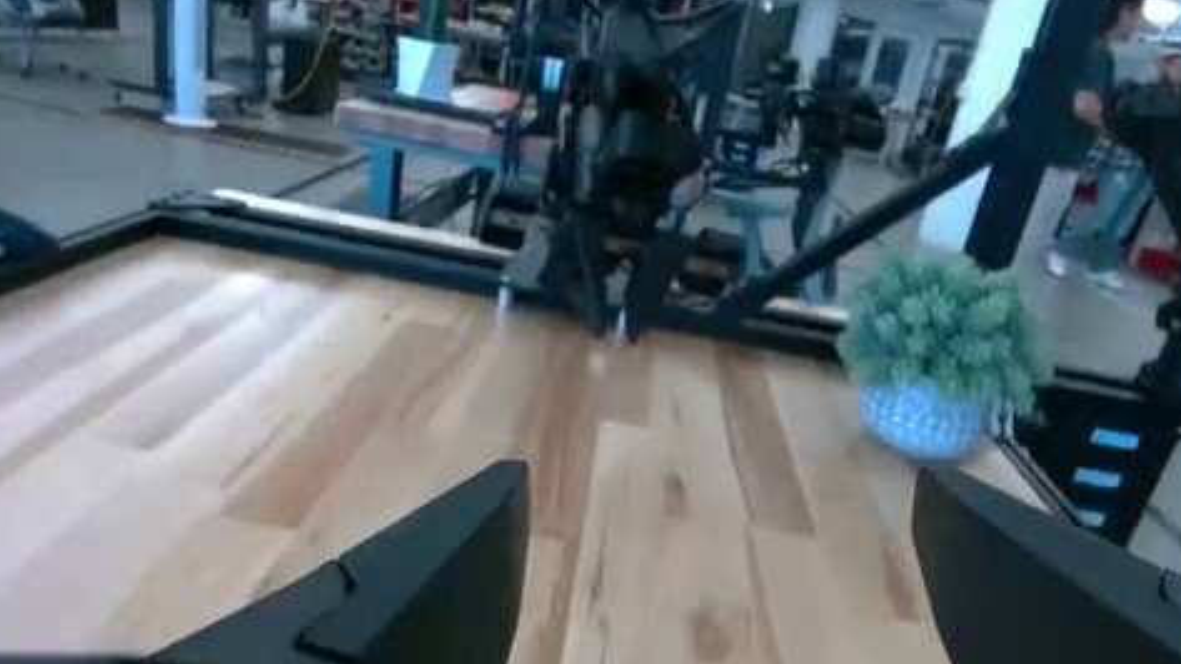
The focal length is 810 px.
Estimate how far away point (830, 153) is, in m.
1.55
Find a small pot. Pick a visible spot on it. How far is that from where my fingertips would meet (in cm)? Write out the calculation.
Where the fingertips would meet: pixel (740, 506), depth ≈ 11.0 cm
Small pot: pixel (930, 418), depth ≈ 54.2 cm
Forward = object depth - fingertip depth = 54.2 - 11.0 = 43.2 cm
Right of the fingertips ≈ 16.7 cm
Down from the fingertips ≈ 1.7 cm
Distance = √(forward² + right² + down²) = √(43.2² + 16.7² + 1.7²) = 46.3 cm
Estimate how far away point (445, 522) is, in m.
0.08
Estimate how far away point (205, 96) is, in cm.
403.6
